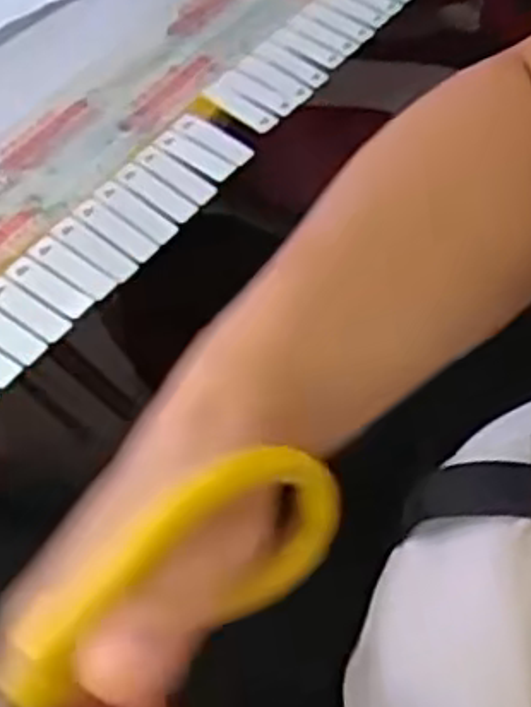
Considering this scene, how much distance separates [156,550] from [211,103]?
399 millimetres

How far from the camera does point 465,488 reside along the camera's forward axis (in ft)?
1.367

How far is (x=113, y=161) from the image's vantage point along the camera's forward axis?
0.562m

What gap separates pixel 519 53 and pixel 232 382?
206 mm

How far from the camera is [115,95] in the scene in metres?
0.585

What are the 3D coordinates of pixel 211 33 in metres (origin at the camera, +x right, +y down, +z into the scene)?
(-0.034, -0.199, 0.619)

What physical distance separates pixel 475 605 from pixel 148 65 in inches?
14.46

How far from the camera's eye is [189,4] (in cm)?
63.2

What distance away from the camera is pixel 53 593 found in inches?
10.78

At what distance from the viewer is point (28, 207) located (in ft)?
1.761

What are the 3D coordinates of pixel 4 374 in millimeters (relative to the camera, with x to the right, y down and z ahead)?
(-124, 9, 477)

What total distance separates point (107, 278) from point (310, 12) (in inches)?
9.50

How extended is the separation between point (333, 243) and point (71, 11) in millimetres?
341

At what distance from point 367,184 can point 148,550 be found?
0.200 metres

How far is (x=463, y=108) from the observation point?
0.398 m

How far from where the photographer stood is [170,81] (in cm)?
59.4

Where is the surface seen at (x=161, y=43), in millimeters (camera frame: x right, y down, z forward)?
(-64, -191, 612)

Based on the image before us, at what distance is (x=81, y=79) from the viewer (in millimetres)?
592
